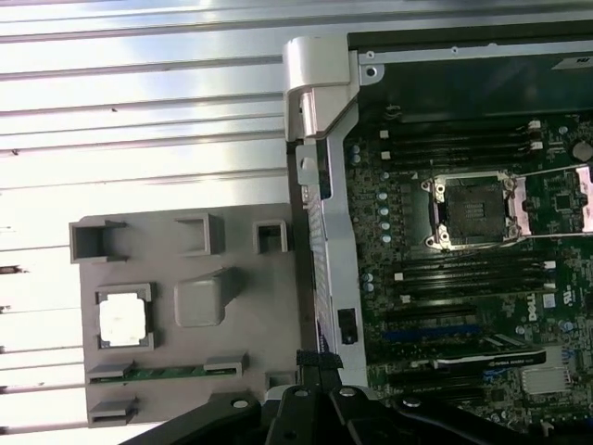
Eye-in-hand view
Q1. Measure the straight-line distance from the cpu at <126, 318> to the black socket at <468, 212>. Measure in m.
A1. 0.348 m

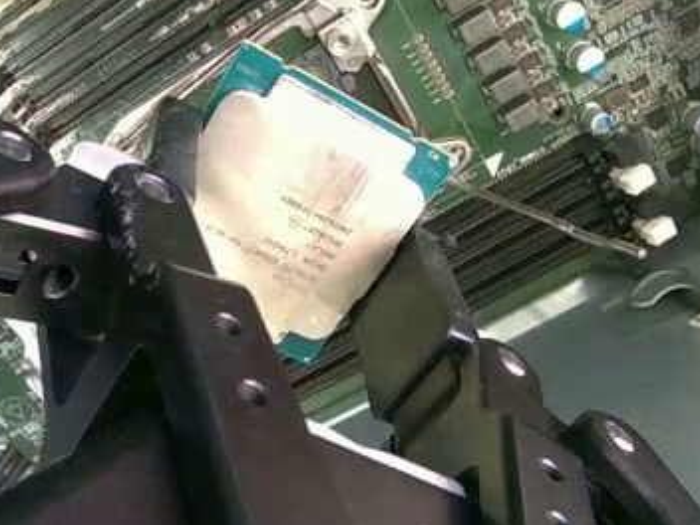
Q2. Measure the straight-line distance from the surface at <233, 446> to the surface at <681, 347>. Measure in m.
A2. 0.204 m

